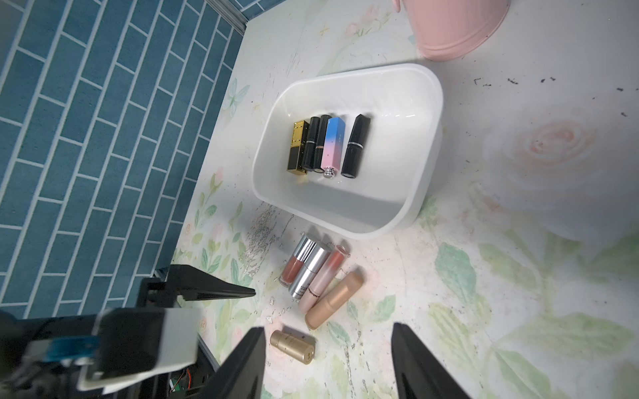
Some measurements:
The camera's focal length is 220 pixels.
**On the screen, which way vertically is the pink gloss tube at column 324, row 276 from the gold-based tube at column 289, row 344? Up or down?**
up

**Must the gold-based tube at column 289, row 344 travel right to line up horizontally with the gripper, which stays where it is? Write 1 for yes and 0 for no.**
1

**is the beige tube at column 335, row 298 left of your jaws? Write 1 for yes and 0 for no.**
0

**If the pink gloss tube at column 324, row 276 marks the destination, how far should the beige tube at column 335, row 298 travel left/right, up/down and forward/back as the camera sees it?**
left 1.3 cm, up 1.9 cm and forward 1.7 cm

